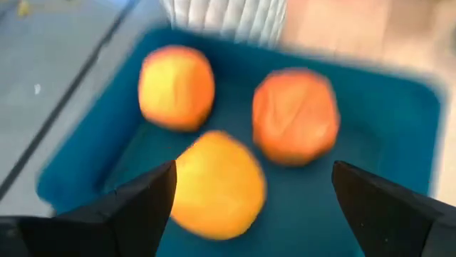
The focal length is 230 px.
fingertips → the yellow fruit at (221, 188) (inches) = 2.1
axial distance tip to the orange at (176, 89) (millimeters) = 108
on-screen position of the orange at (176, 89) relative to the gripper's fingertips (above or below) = above
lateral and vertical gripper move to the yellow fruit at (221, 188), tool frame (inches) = left by 0.6, then down by 1.4
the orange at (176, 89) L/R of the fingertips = left
